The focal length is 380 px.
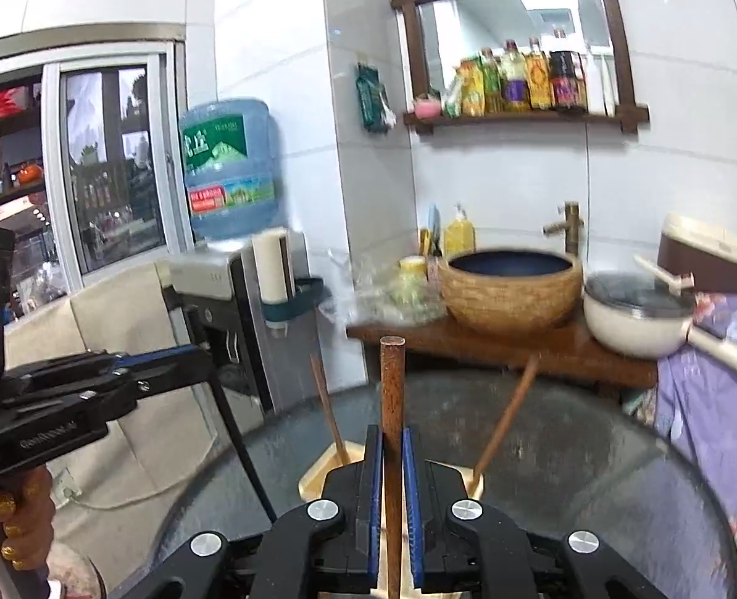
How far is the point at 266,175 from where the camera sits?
1.005 meters

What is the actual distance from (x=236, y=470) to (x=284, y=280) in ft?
1.665

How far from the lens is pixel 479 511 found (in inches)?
2.84

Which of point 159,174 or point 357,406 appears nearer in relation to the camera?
point 357,406

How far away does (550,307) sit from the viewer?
80.5 cm

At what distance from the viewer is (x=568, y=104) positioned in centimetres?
82.9

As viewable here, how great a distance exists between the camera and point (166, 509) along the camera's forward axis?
104.9 cm

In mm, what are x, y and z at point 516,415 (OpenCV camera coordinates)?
(250, 193, 584)

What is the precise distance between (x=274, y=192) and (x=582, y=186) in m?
0.916

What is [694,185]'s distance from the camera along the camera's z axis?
77.2 centimetres

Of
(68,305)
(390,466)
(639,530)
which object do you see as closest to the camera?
(390,466)

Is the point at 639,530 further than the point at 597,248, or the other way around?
the point at 597,248

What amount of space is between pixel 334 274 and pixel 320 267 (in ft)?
0.177

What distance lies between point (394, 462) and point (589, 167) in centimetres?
116.2

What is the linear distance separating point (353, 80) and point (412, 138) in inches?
13.72

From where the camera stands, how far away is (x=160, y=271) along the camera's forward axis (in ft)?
3.490

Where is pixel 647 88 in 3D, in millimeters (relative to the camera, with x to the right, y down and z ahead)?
(796, -652, 761)

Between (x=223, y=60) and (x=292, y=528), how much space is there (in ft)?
4.688

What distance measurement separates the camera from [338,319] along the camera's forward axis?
1.076 metres

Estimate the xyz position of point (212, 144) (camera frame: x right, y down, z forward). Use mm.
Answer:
(-407, -410, 873)

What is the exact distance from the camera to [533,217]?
111.0 centimetres

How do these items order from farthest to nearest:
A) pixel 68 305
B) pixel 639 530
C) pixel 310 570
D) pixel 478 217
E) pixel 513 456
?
pixel 478 217 > pixel 68 305 > pixel 513 456 > pixel 639 530 > pixel 310 570

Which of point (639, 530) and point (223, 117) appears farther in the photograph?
point (223, 117)
